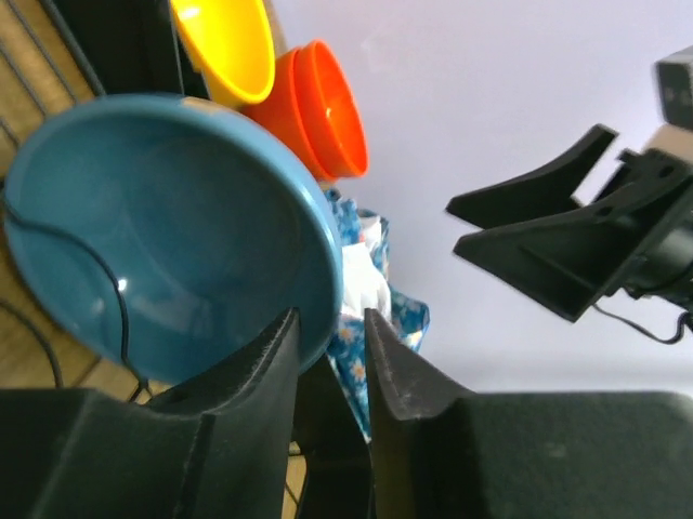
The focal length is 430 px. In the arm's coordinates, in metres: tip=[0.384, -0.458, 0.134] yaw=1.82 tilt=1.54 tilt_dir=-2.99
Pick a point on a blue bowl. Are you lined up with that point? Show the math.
Blue bowl: at (162, 227)
Spot straight below the gripper: (318, 320)
Offset right in the picture ≈ -0.030 m
Offset up in the picture ≈ 0.036 m
Picture right, in the arm's axes = (cos(yaw), sin(yaw)) = (cos(1.82), sin(1.82)) = (-0.247, 0.969)
Picture up, in the arm's axes = (-sin(yaw), cos(yaw)) = (-0.969, -0.247)
Move = offset right · picture right + offset up · picture up = -0.030 · (-0.247, 0.969) + 0.036 · (-0.969, -0.247) = (-0.027, -0.038) m
Target = tip + move = (0.384, -0.458) + (-0.027, -0.038) = (0.357, -0.496) m
Distance to move = √((-0.027)² + (-0.038)²) = 0.047 m
Lined up (within 0.02 m)? 0.047 ≥ 0.02, so no
